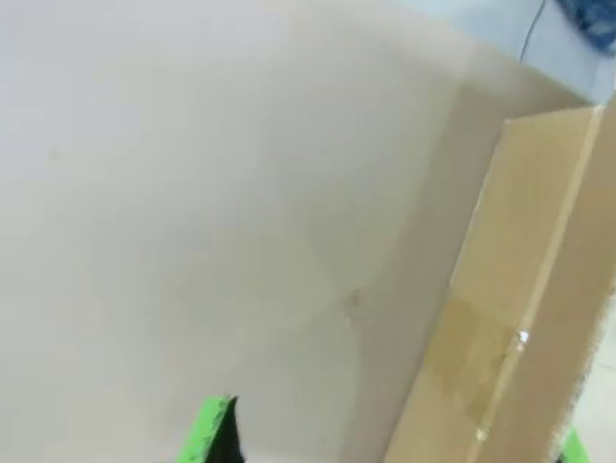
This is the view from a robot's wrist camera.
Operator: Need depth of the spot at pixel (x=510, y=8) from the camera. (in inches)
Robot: Roughly 45.7 inches from the viewpoint.
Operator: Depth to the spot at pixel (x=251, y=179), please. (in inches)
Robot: 11.8 inches or so.
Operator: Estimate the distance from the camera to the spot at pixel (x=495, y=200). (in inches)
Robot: Depth: 11.3 inches.
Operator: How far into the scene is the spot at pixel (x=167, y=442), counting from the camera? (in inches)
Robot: Roughly 12.1 inches from the viewpoint.
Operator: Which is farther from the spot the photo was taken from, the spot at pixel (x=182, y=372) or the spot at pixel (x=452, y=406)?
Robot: The spot at pixel (x=182, y=372) lies farther out.
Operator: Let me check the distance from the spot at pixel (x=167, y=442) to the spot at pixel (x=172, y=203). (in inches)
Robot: Estimated: 5.7 inches.
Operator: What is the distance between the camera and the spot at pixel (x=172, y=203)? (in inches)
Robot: I'd estimate 11.6 inches.
